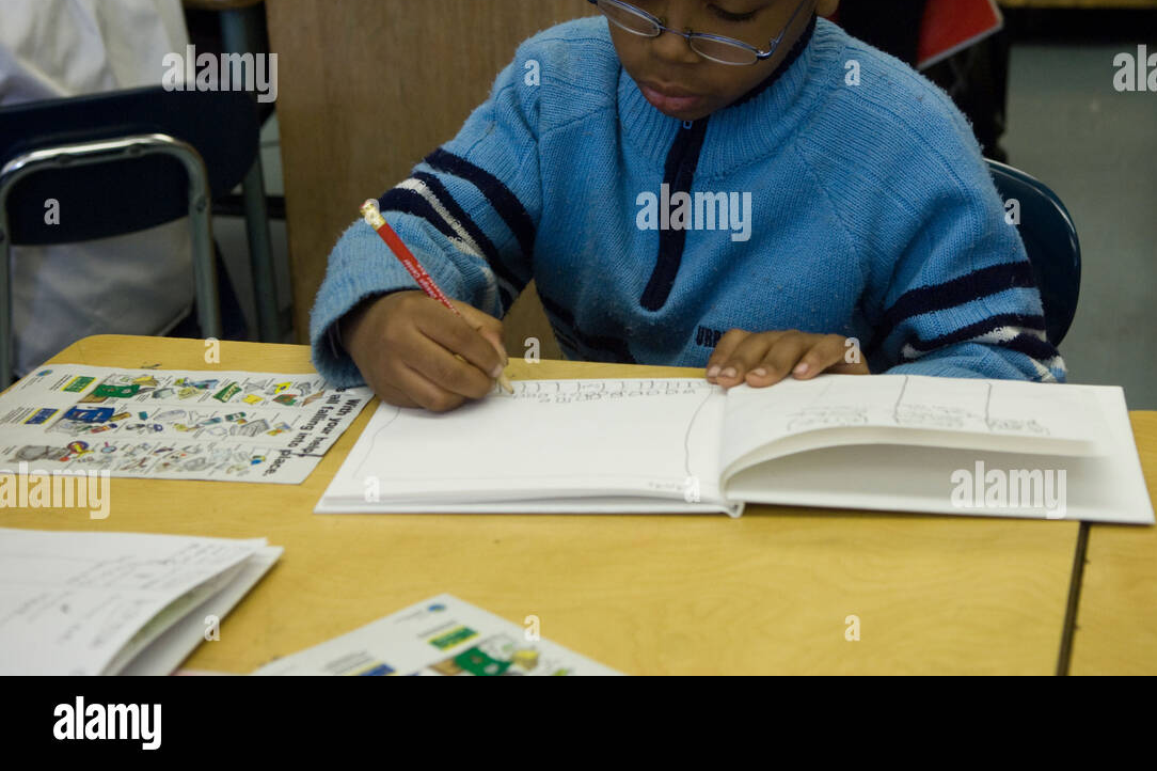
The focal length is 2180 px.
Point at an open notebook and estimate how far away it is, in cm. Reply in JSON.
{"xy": [754, 452], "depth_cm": 107.6}
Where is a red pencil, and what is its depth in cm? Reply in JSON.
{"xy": [415, 267], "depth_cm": 123.0}
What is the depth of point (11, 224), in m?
1.811
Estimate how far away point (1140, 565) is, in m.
1.040
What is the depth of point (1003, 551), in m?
1.050
